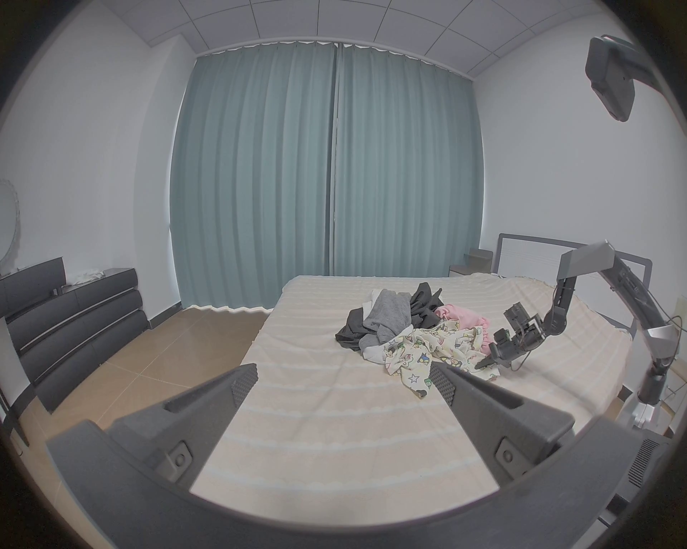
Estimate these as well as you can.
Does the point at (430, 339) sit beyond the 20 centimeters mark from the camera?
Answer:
yes
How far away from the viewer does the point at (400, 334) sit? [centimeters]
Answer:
around 49.7 centimeters
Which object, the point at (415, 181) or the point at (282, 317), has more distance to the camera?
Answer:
the point at (415, 181)
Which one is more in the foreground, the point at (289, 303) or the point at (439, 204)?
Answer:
the point at (289, 303)
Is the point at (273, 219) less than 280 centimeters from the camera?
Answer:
yes
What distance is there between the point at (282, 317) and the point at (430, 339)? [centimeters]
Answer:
around 57.9 centimeters
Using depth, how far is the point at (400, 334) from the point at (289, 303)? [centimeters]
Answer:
around 60.0 centimeters
